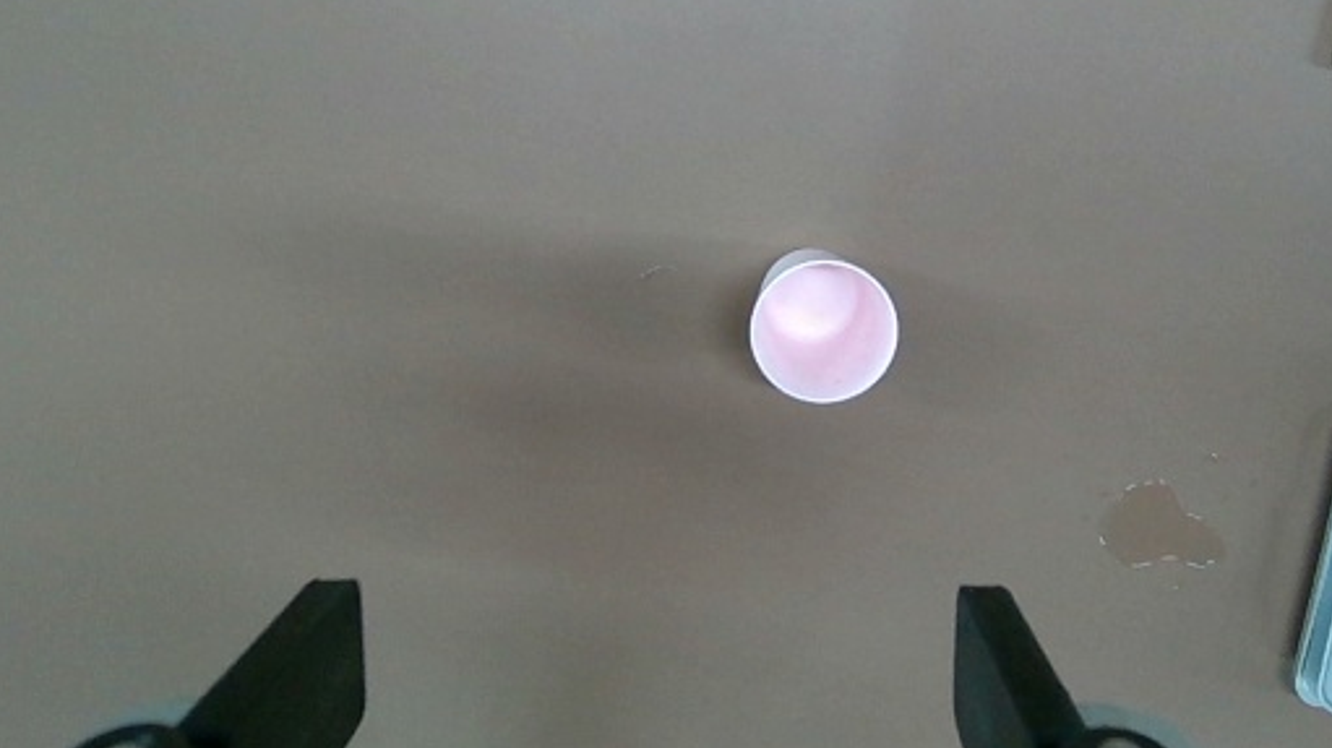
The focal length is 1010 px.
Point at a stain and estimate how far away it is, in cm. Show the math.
Position in the image: (1145, 527)
Edge pixels: (1131, 566), (1184, 513)
Apparent size = sqrt((1184 - 1131)**2 + (566 - 513)**2) = 75 px
Real size ~ 4.9 cm
Depth = focal length * real size / apparent size = 1010 * 4.9 / 75 = 66.0 cm
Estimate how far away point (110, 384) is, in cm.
59.8
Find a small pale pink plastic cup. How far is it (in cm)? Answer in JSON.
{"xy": [827, 321], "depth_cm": 59.8}
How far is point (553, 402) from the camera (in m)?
0.612
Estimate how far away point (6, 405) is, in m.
0.597
